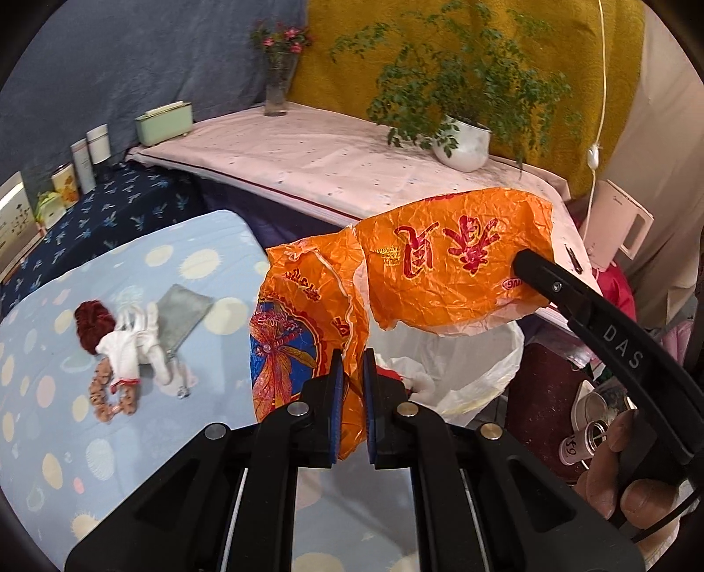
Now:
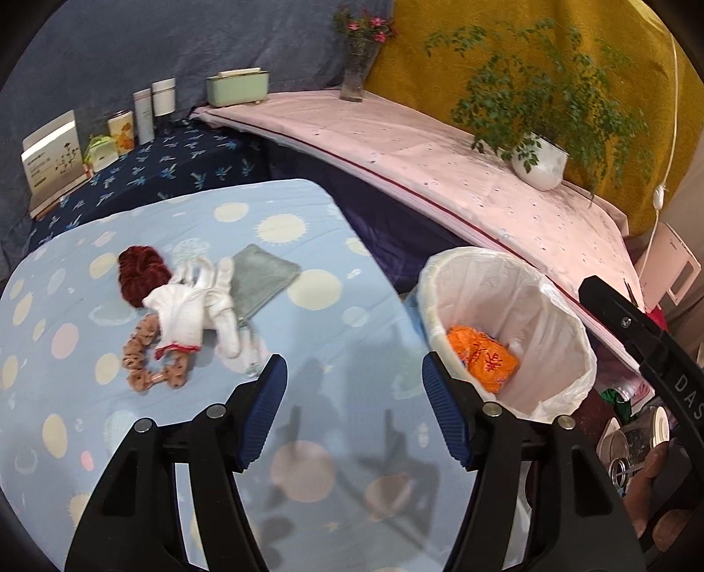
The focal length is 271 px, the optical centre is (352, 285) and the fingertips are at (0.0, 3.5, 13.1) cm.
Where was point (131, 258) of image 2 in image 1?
[84, 312]
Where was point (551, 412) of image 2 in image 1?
[469, 399]
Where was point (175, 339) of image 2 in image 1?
[121, 376]
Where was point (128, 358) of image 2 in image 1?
[93, 396]
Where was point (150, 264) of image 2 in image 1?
[98, 316]
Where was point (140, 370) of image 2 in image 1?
[103, 405]
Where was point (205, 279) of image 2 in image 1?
[139, 323]
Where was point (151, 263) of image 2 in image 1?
[98, 315]
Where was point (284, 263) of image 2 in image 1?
[199, 298]
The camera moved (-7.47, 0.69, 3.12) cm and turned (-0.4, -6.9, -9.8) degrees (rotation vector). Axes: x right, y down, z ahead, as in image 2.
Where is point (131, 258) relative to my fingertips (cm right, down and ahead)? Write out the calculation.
In image 1: (84, 312)
Lens distortion: significant, but it mostly cancels in the depth
With the camera's turn undone = (84, 312) rotated by (0.4, 6.9, 9.8) degrees = (141, 269)
Disparity in y = 269 - 258 = 11 px
Pixels from centre = 269 - 285 = -16 px
Depth = (focal length * move down - pixels from centre * move ahead) / disparity = (271 * 0.69 - (-16) * 3.12) / 11 = (186.99 - (-49.92)) / 11 = 236.91 / 11 = 21.5 cm
Right of the camera ~ -23.5 cm
Down from the camera ~ -2.9 cm
From the fingertips = (right, down, depth) - fingertips = (-23.5, -2.9, 21.5) - (0.0, 3.5, 13.1) = (-23.5, -6.4, 8.4) cm
Would the fingertips close on that exact spot? no
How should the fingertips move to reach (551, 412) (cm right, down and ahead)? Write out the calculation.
In image 1: (469, 399)
Lens distortion: too large to triangulate
Estimated depth ~ 19.2 cm
Right of the camera ~ 19.7 cm
Down from the camera ~ 12.6 cm
From the fingertips = (right, down, depth) - fingertips = (19.7, 12.6, 19.2) - (0.0, 3.5, 13.1) = (19.7, 9.1, 6.1) cm
Would the fingertips close on that exact spot? no
